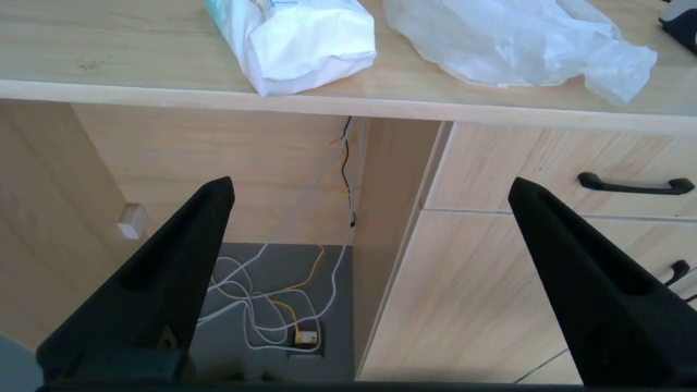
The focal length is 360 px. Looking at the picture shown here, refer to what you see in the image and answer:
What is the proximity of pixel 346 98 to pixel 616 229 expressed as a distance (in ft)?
1.35

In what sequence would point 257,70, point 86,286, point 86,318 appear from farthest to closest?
point 86,286 → point 257,70 → point 86,318

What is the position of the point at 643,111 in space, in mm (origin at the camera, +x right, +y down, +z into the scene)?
(274, -82, 332)

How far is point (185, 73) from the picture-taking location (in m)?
0.32

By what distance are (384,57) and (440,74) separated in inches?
2.34

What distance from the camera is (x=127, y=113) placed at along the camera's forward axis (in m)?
0.89

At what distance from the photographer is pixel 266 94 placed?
29.1 centimetres

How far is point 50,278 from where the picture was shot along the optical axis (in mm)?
843

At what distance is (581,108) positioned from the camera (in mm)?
323

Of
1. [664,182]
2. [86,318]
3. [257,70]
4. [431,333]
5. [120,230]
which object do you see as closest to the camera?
[86,318]

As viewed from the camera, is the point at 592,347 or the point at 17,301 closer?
the point at 592,347

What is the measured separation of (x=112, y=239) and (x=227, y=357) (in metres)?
0.49

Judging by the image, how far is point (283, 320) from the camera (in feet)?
3.79

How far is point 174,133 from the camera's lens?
0.94 m

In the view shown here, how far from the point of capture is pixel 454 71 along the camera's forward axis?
33.6 centimetres

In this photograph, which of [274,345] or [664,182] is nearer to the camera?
[664,182]

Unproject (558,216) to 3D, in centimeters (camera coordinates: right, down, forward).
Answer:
(6.4, 0.5, 10.9)

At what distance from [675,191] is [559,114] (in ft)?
0.66

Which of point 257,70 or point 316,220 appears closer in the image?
point 257,70

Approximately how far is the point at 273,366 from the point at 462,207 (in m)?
0.89

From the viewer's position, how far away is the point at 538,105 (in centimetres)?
32.0

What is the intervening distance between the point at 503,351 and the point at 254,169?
2.618ft

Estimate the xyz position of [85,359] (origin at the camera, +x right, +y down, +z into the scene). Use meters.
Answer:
(-0.047, 0.029, 0.064)
